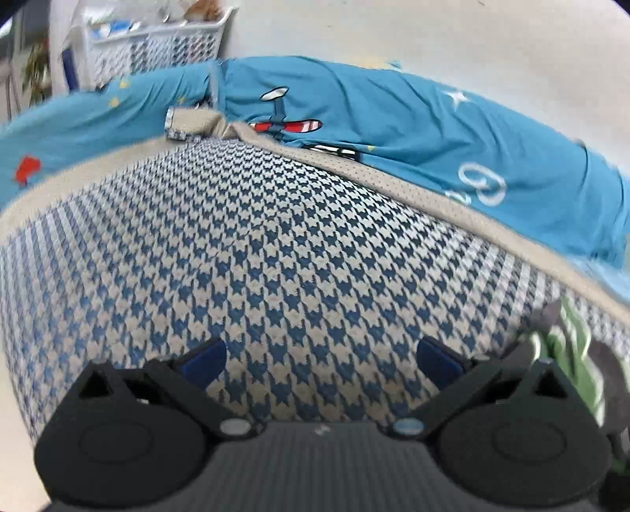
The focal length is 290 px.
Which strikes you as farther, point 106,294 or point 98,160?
point 98,160

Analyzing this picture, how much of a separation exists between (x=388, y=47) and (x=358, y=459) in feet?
1.926

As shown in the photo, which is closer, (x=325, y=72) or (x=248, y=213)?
(x=248, y=213)

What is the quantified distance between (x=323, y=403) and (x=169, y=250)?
0.223 m

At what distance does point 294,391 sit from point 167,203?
0.302 m

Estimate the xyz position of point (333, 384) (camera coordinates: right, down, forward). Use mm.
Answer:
(9, 82, 203)

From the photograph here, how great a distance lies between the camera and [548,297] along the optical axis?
0.272 metres

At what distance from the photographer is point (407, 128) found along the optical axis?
38.6cm

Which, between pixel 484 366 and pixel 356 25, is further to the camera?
pixel 356 25

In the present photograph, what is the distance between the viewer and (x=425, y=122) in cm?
36.9

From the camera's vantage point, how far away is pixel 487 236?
342 mm

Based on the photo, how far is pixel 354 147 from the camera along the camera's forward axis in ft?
1.407

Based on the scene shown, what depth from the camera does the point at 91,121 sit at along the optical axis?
357 mm

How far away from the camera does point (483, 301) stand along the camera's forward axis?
266 mm

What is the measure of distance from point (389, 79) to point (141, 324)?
0.465 m

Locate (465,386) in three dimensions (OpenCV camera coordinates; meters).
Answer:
(0.042, 0.034, 0.074)

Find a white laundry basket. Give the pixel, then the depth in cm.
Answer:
[158, 43], 44.3 cm

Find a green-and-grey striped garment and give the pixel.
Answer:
(571, 355)

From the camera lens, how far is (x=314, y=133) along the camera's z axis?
1.556 feet
